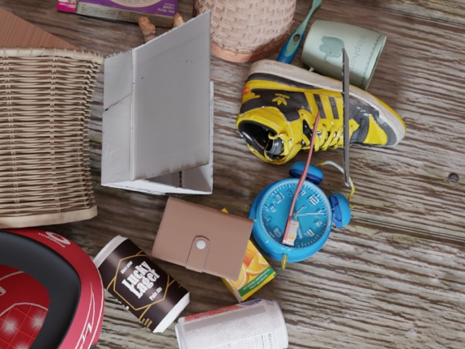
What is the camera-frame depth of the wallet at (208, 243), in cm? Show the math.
Edges: (158, 227), (245, 251)
True size parallel to the image plane ≈ 12.0 cm
Size in pixels = sqrt((245 - 158)^2 + (251 - 227)^2) = 90 px
Focal length ≈ 740 px
Depth = focal length * true size / size in pixels = 740 * 12.0 / 90 = 98.7 cm
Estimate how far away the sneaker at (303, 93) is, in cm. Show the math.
Edges: (242, 89), (401, 140)
True size parallel to the image plane ≈ 23.4 cm
Size in pixels = sqrt((401 - 242)^2 + (140 - 89)^2) = 167 px
Depth = focal length * true size / size in pixels = 740 * 23.4 / 167 = 103.7 cm
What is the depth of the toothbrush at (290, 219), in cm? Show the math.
Edges: (317, 111), (289, 246)
True size parallel to the image plane ≈ 18.2 cm
Size in pixels = sqrt((317 - 289)^2 + (246 - 111)^2) = 138 px
Depth = focal length * true size / size in pixels = 740 * 18.2 / 138 = 97.6 cm
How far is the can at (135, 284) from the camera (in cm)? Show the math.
Edges: (102, 248), (177, 318)
True size parallel to the image plane ≈ 13.6 cm
Size in pixels = sqrt((177 - 102)^2 + (318 - 248)^2) = 103 px
Depth = focal length * true size / size in pixels = 740 * 13.6 / 103 = 97.7 cm
